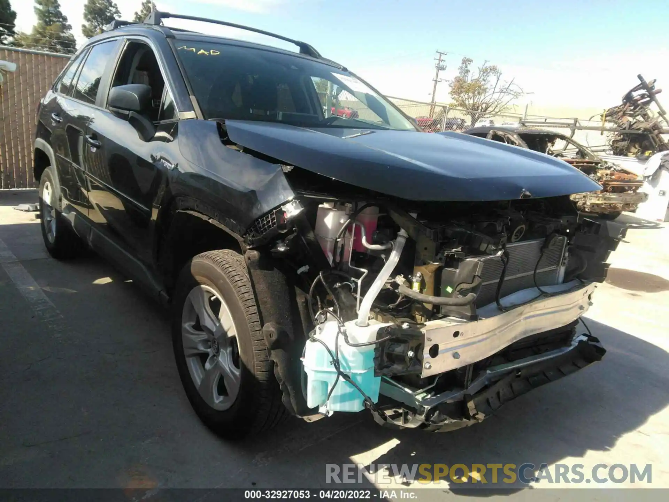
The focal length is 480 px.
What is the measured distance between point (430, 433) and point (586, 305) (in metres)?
1.20

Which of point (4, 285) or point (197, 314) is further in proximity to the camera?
point (4, 285)

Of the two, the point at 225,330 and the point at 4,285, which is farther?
the point at 4,285

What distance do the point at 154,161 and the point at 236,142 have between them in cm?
74

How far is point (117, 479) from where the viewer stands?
2.23 meters

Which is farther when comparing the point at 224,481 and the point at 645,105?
the point at 645,105

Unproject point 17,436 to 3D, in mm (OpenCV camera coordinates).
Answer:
(-1631, 956, 2453)

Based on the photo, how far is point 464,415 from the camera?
7.27 feet

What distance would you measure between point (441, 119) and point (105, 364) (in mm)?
12713

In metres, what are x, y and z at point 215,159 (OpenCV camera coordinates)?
(-0.58, -0.44, 2.32)

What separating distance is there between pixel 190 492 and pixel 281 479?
16.8 inches

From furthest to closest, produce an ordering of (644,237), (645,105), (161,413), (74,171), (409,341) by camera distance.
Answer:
(645,105)
(644,237)
(74,171)
(161,413)
(409,341)

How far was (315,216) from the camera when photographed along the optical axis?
6.97 feet

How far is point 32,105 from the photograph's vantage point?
8.52m

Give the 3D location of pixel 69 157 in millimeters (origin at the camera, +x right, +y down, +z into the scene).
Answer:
(-2242, -790, 4035)

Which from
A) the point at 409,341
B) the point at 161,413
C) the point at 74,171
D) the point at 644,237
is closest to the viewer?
the point at 409,341

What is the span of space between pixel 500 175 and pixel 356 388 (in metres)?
1.18

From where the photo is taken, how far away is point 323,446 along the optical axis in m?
2.59

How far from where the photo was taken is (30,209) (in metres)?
7.17

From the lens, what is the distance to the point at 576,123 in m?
13.7

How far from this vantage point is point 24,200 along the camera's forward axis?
8.09m

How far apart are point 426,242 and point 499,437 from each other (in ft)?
4.88

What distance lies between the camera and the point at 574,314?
2.69 meters
